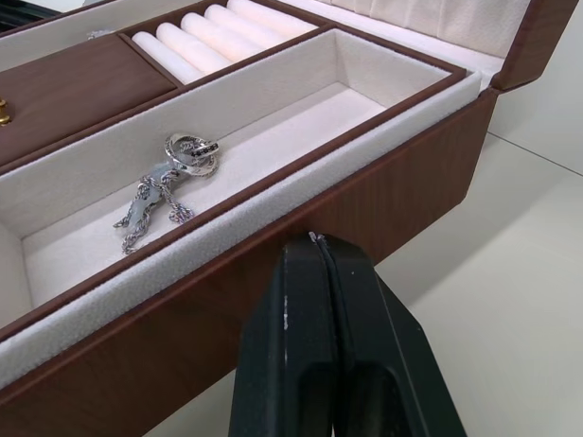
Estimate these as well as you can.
Prompt: In terms of distance to the camera, which is greater: the surface at (143, 408) or the surface at (434, 61)?
Response: the surface at (434, 61)

Prompt: how far the surface at (169, 161) from the surface at (143, 408)
I need it in inches. No need to be exact.
Response: approx. 3 in

Prompt: Which sits closer to the camera, the surface at (116, 41) or the surface at (232, 110), in this frame?
Response: the surface at (232, 110)

Prompt: Tell me how far into the scene the surface at (169, 161) sits, measured from the camera. I need it in inches. No need to be exact.
Response: approx. 6 in

Prompt: The surface at (103, 376) and the surface at (182, 68): which one is nearer to the camera?
Response: the surface at (103, 376)

Prompt: How far apart, point to point, are the surface at (232, 110) and the surface at (103, 376), in inches? No need to be exact.
Response: approx. 4 in

